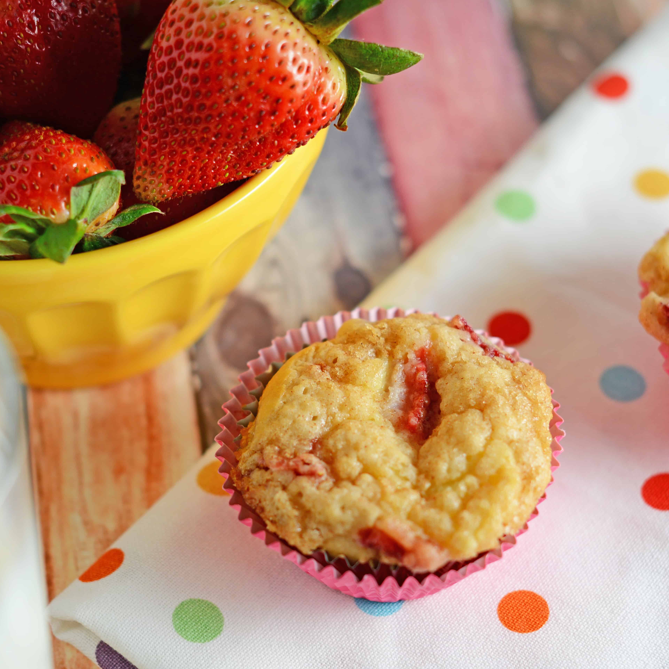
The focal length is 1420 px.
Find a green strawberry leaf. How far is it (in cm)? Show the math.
Position in the image: (374, 57)
Edges: (331, 49), (420, 60)
Size in pixels = √((420 − 331)² + (60 − 49)²) = 90 px
Real size ≈ 1.8 cm
Distance = focal length × real size / size in pixels = 1420 × 1.8 / 90 = 28.4 cm
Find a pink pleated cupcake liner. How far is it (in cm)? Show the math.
Position in the image: (322, 561)
Edges: (250, 361), (438, 590)
Size in pixels = √((438 − 250)² + (590 − 361)²) = 296 px
Real size ≈ 6.1 cm
Distance = focal length × real size / size in pixels = 1420 × 6.1 / 296 = 29.3 cm
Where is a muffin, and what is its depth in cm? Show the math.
Position in the image: (398, 445)
Edges: (232, 464), (549, 427)
Size in pixels = √((549 − 232)² + (464 − 427)²) = 319 px
Real size ≈ 6.5 cm
Distance = focal length × real size / size in pixels = 1420 × 6.5 / 319 = 28.9 cm
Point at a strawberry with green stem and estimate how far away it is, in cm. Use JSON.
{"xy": [44, 196], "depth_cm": 28.1}
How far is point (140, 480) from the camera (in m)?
0.332
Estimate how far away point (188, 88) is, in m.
0.284
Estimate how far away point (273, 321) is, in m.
0.364
